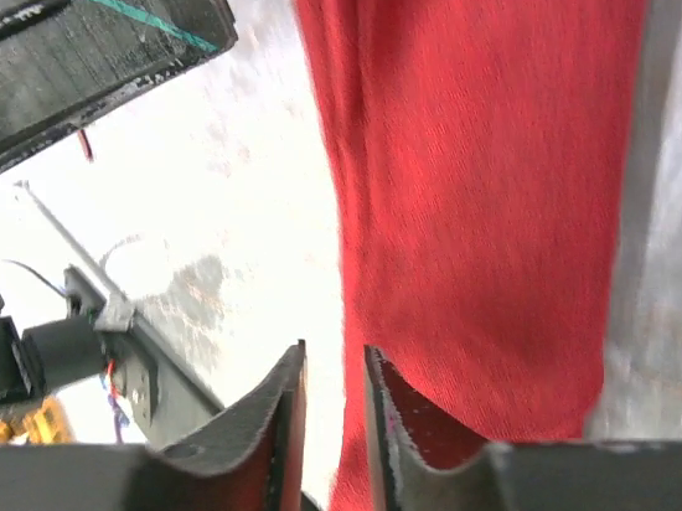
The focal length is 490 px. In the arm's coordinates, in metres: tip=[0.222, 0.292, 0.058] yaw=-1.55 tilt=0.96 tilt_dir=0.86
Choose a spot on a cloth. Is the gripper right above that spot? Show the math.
Cloth: pixel (474, 108)
Where the gripper would land: (390, 336)
Offset right in the image ≈ 0.024 m
Offset up in the image ≈ 0.072 m
Image right, in the arm's axes = (cos(yaw), sin(yaw)) = (cos(-1.55), sin(-1.55)) = (0.021, -1.000)
Image up, in the arm's axes = (-sin(yaw), cos(yaw)) = (1.000, 0.021)
Move = offset right * image right + offset up * image up = 0.024 * (0.021, -1.000) + 0.072 * (1.000, 0.021) = (0.073, -0.022) m
Target = tip + move = (0.222, 0.292) + (0.073, -0.022) = (0.295, 0.270) m
Length of the move = sqrt(0.073^2 + (-0.022)^2) = 0.076 m
Lined up (within 0.02 m)? 0.076 >= 0.02, so no
